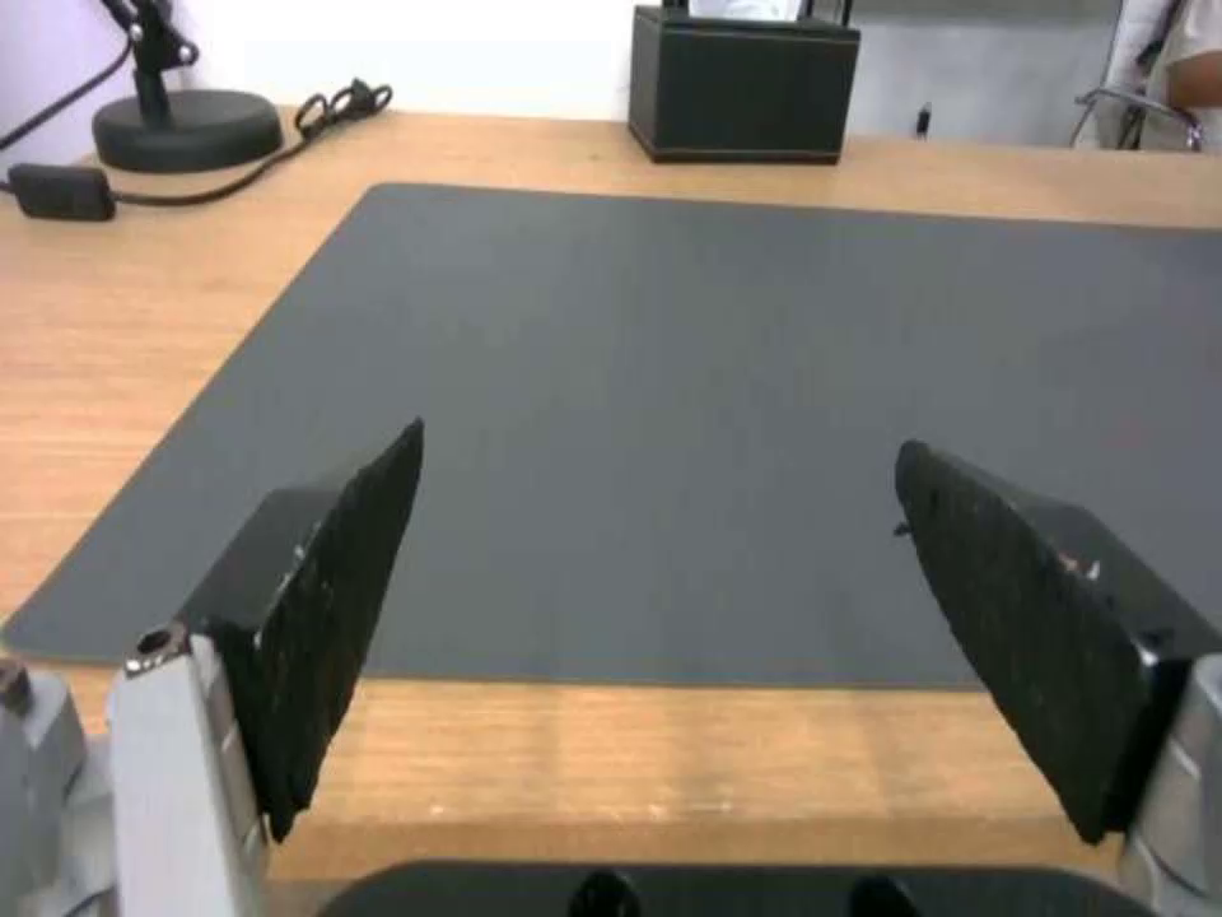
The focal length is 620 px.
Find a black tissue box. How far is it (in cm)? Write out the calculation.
Position in the image: (727, 91)
Opposite edges: (631, 82), (848, 99)
Apparent size = sqrt((848 - 631)^2 + (99 - 82)^2) = 218 px
True size: about 21.8 cm
Depth = focal length * true size / apparent size = 620 * 21.8 / 218 = 62.0 cm
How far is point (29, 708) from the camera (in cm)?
7.3
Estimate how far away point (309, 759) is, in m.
0.086
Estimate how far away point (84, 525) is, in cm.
22.5
